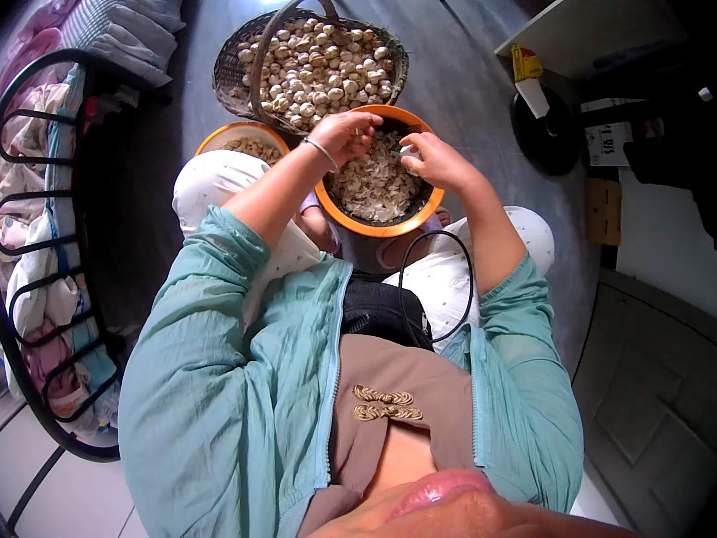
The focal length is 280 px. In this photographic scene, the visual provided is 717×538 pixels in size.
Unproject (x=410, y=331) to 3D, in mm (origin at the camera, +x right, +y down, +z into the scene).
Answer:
(71, 84, 364)

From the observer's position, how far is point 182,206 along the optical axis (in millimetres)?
330

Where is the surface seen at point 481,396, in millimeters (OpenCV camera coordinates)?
(119, 120, 225)

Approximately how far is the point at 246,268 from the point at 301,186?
130 mm

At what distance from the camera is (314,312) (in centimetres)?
27.7

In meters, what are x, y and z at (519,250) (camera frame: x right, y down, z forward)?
(0.233, -0.029, 0.350)

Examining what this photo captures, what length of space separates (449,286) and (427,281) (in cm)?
3.9

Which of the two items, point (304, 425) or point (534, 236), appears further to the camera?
point (534, 236)

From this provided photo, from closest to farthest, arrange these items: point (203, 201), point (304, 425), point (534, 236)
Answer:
1. point (304, 425)
2. point (203, 201)
3. point (534, 236)

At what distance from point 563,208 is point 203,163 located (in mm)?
1077

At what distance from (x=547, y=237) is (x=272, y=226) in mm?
422

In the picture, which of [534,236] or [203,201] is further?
[534,236]

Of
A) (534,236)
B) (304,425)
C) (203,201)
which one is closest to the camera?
(304,425)

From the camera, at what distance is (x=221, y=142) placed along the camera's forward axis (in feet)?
2.128

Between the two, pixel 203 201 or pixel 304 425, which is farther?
pixel 203 201

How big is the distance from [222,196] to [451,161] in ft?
1.041

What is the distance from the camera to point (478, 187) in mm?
336

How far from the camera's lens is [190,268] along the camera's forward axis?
0.264 m

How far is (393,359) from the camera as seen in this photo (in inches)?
10.94

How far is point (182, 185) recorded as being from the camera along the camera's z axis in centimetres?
32.6

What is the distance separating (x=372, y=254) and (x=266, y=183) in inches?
19.36

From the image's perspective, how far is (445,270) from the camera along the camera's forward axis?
44.0cm

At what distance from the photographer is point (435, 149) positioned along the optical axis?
35.8 cm
